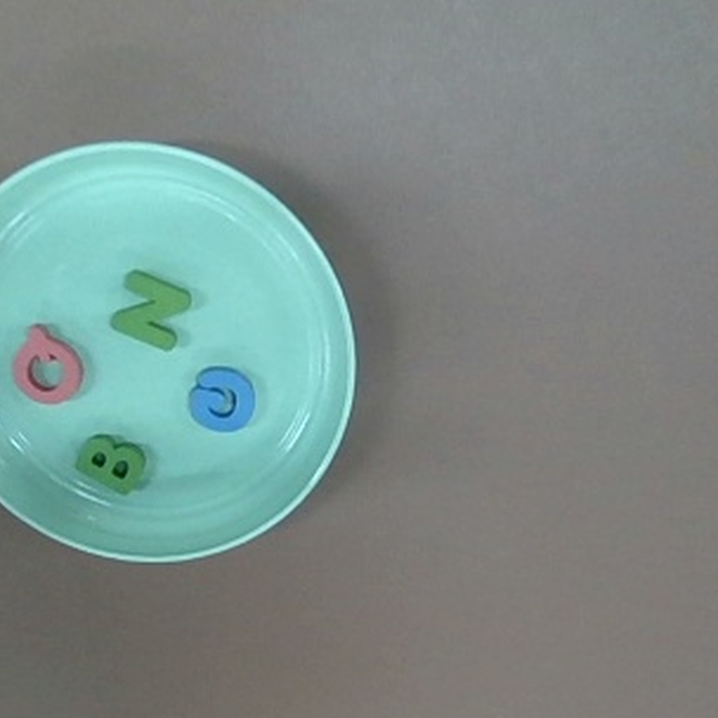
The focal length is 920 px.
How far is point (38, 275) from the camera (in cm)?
42.8
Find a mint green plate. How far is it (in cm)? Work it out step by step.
Location: (46, 251)
Edge pixels: (141, 145), (141, 560)
Apparent size = 560 - 145 = 415 px
Actual size ~ 19.8 cm
Distance = focal length * actual size / apparent size = 920 * 19.8 / 415 = 43.9 cm
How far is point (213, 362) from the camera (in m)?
0.446
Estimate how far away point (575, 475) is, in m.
0.474
